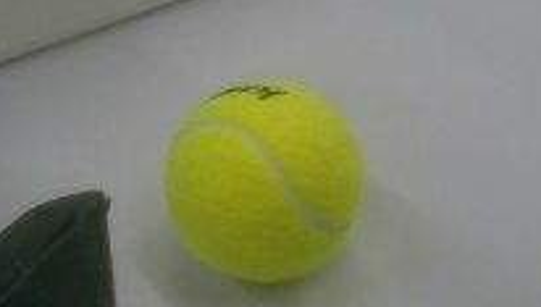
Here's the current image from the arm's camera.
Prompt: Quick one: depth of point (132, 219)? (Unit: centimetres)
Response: about 22.9 cm

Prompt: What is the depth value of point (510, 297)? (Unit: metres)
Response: about 0.203 m

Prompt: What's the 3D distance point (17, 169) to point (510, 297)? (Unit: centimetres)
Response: about 20.6 cm

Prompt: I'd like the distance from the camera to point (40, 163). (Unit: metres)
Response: about 0.250 m

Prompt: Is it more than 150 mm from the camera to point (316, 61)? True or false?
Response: true

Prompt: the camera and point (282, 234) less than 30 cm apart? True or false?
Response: true

